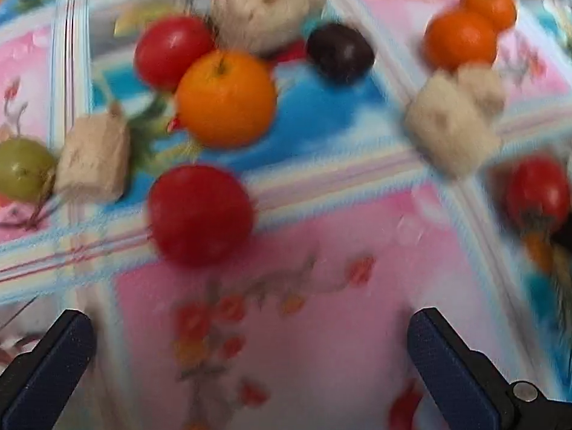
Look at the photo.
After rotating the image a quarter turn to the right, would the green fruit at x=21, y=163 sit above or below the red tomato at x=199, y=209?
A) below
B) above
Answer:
B) above
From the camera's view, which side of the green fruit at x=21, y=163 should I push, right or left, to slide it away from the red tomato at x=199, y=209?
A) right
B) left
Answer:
A) right
